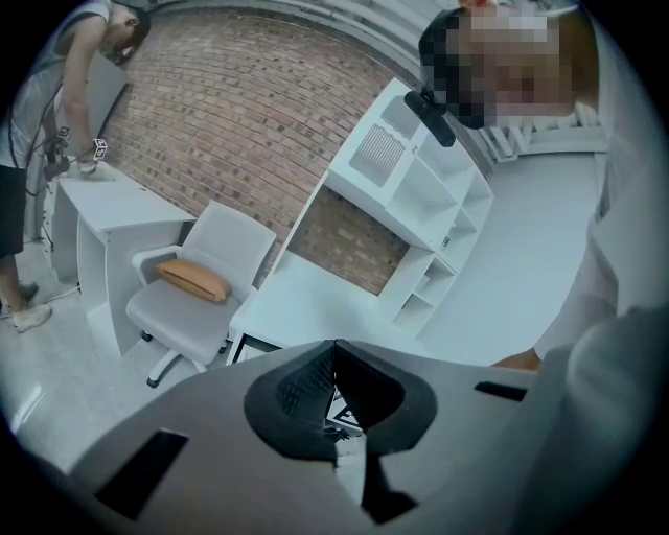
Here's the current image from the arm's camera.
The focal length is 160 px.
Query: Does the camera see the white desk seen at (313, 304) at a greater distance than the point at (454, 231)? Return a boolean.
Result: false
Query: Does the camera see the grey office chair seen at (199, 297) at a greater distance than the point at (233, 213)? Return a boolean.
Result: false
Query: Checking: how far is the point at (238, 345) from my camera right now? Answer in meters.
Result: 0.364 m from the camera.
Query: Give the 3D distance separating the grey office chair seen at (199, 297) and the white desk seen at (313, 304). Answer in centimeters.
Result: 59.1 cm
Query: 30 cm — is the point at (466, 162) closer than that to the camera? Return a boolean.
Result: false
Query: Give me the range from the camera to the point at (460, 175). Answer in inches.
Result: Somewhere near 31.3 in.
